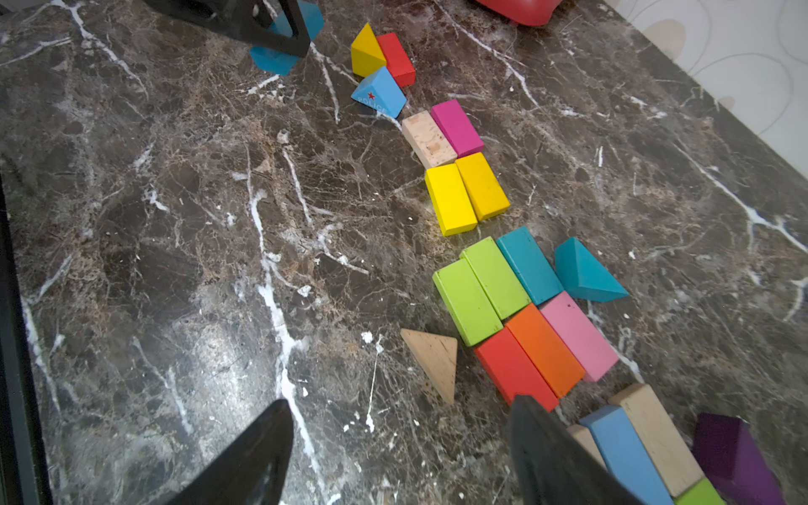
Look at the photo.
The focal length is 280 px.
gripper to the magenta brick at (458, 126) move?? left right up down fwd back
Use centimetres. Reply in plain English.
To get to the magenta brick at (458, 126): 5.3 centimetres right, 6.5 centimetres up and 24.3 centimetres forward.
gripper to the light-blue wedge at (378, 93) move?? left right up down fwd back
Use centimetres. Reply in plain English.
To get to the light-blue wedge at (378, 93): 2.7 centimetres left, 9.2 centimetres up and 26.0 centimetres forward.
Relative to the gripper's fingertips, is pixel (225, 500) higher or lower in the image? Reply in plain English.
Pixel (225, 500) is lower in the image.
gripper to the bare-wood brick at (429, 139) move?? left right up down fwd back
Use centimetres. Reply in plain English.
To get to the bare-wood brick at (429, 139): 2.3 centimetres right, 5.4 centimetres up and 23.0 centimetres forward.
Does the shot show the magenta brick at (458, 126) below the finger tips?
No.
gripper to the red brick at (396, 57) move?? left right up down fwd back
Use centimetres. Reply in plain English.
To get to the red brick at (396, 57): 1.0 centimetres left, 12.6 centimetres up and 30.3 centimetres forward.
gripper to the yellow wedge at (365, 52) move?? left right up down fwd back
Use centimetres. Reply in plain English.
To get to the yellow wedge at (365, 52): 4.1 centimetres left, 12.7 centimetres up and 28.1 centimetres forward.
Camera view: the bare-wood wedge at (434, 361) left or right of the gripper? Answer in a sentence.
For the bare-wood wedge at (434, 361), it's right.
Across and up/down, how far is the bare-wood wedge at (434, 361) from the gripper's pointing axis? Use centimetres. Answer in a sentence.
To center the bare-wood wedge at (434, 361) on the tool axis, the gripper moves 2.1 centimetres right and 6.2 centimetres down.
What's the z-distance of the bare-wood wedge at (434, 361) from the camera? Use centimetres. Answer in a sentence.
That's 19.4 centimetres.
